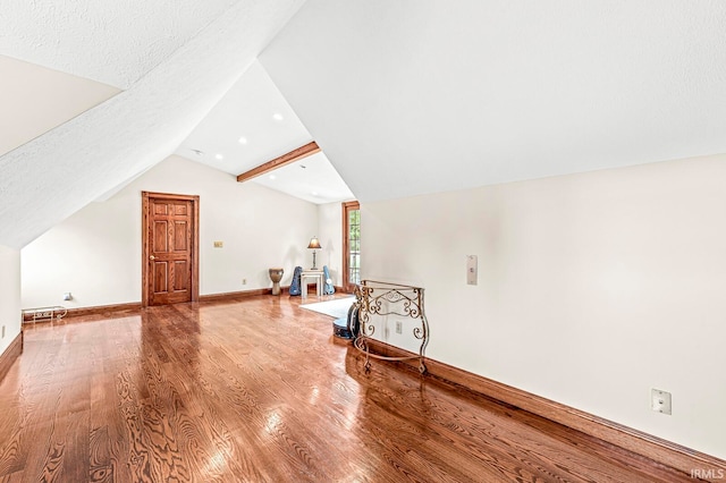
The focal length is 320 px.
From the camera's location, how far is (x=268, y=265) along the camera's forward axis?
7.35m

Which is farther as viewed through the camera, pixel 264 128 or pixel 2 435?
pixel 264 128

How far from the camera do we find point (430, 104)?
2.14 m

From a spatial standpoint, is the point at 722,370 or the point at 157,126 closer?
the point at 722,370

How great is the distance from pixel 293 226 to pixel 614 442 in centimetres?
688

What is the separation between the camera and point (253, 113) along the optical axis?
13.1 ft

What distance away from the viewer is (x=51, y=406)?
91.8 inches

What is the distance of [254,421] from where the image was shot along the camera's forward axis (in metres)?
2.12

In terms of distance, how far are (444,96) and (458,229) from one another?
1108 millimetres

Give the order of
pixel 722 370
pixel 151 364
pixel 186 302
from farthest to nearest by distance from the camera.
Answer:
1. pixel 186 302
2. pixel 151 364
3. pixel 722 370

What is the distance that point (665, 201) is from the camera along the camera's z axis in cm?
173

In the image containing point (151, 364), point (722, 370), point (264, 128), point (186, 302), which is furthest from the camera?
point (186, 302)

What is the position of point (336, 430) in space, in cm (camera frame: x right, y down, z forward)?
(-17, 119, 202)

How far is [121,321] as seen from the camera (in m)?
4.84

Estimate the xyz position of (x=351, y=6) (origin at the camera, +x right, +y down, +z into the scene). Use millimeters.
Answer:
(-71, -1393, 1903)

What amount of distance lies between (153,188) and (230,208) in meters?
1.42

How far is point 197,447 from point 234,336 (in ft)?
7.58

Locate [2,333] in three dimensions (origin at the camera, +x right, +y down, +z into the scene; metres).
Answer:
(-3.39, 0.87, 3.02)

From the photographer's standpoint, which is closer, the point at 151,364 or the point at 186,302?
the point at 151,364

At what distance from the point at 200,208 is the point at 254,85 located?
3927mm

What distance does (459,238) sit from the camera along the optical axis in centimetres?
272

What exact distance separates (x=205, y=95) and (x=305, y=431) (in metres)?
2.67

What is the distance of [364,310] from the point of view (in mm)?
3316
